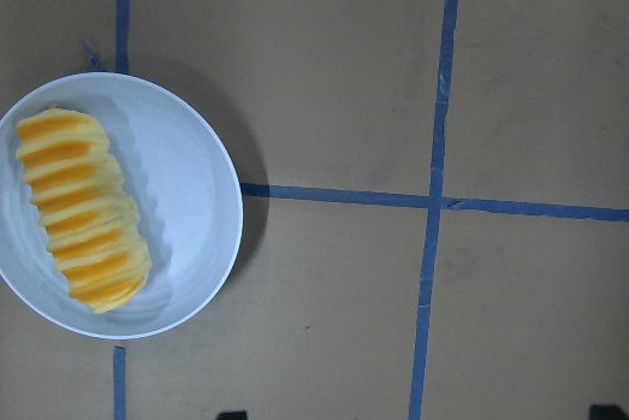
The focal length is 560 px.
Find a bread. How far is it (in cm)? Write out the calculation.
Pixel: (89, 218)
Endpoints: (50, 108), (120, 306)
Span in the image = √((120 − 50)² + (306 − 108)²) = 210 px
Physical span ≈ 15.2 cm
Distance from the camera = focal length × physical span / span in the image = 560 × 15.2 / 210 = 40.5 cm
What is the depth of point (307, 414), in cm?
46.9
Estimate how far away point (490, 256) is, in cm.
44.6
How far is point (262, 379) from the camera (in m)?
0.47
